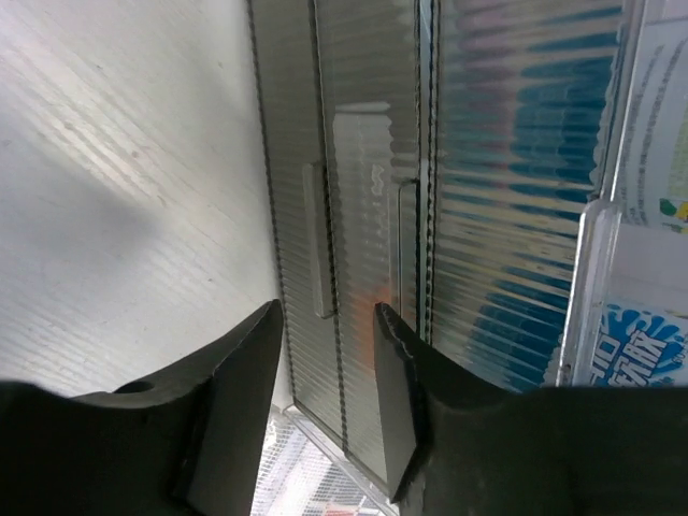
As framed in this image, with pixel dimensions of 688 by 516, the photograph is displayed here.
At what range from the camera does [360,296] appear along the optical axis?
184 mm

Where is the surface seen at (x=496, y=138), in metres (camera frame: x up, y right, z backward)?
(0.035, 0.042, -0.116)

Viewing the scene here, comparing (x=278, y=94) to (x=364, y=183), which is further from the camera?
(x=278, y=94)

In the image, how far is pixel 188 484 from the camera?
0.07 m

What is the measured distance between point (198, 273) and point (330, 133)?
94mm

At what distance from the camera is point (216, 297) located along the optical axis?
21.4cm

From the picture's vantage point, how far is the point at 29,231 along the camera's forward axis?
0.16m

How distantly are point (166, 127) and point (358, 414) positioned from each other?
6.28 inches

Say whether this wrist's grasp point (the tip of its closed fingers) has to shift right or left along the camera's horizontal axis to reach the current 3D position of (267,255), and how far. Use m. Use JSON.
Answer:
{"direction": "left", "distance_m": 0.035}

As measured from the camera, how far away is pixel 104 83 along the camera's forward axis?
0.16 m

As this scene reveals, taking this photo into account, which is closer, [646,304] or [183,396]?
[183,396]

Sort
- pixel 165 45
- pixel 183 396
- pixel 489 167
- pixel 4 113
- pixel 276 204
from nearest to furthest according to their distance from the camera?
pixel 183 396 → pixel 489 167 → pixel 4 113 → pixel 165 45 → pixel 276 204

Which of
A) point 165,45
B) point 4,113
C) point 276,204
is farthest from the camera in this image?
point 276,204

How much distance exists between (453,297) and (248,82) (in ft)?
0.45

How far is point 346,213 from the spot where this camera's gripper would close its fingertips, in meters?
0.05

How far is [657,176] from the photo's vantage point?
118 millimetres

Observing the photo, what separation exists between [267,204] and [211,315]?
0.06 m

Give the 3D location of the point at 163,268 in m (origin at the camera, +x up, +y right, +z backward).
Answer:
(-0.002, -0.083, -0.193)

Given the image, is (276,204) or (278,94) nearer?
(278,94)

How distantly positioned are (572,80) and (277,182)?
0.455ft

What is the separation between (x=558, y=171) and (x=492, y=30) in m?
0.04

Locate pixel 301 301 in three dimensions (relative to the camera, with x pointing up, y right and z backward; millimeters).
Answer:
(-19, -22, -222)

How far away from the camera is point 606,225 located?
0.09m

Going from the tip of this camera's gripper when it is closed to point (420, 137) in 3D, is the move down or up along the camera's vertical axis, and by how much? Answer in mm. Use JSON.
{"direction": "up", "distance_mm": 57}

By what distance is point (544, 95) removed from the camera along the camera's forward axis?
104 mm

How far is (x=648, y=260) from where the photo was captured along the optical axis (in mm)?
129

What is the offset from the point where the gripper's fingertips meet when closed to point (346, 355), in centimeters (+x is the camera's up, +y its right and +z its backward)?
(-2.7, 0.7, -5.5)
